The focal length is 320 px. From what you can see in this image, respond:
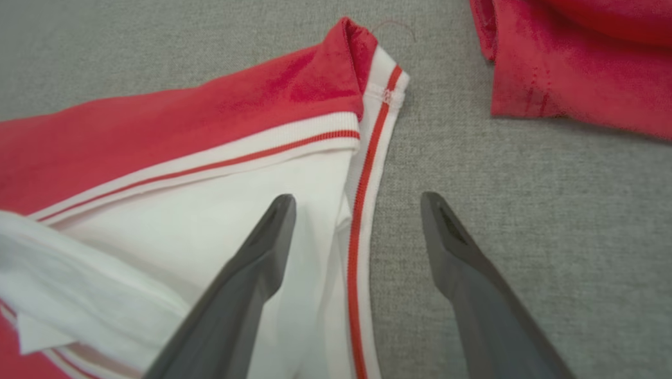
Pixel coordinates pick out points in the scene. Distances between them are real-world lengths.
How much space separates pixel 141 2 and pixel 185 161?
0.147m

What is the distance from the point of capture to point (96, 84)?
181 mm

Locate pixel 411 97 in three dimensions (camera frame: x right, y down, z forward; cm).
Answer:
(3.1, -3.8, 12.9)

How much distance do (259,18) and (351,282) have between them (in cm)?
14.3

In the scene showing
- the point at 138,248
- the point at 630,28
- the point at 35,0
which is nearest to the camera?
the point at 630,28

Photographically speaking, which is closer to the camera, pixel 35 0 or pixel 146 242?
pixel 146 242

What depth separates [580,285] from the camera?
0.096 meters

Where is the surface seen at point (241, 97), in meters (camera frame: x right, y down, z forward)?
(-0.039, -0.038, 0.132)

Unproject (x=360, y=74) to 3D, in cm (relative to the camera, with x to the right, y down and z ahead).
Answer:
(1.0, -4.5, 12.2)

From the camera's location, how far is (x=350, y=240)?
0.114m

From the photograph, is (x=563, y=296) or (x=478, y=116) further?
(x=478, y=116)

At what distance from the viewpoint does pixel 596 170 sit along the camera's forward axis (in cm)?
10.4

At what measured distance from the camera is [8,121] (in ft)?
0.607

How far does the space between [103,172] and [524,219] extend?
0.174 m

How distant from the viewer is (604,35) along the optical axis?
10.4 cm

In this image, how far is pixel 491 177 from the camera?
0.365 ft

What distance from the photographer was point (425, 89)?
12.8 centimetres

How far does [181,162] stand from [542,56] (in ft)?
0.468

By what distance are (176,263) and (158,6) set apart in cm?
17.0

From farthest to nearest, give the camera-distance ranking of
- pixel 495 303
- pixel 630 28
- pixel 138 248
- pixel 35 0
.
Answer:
pixel 35 0
pixel 138 248
pixel 630 28
pixel 495 303

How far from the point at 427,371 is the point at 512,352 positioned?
0.147 feet

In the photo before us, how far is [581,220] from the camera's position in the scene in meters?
0.101

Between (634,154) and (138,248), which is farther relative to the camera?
(138,248)
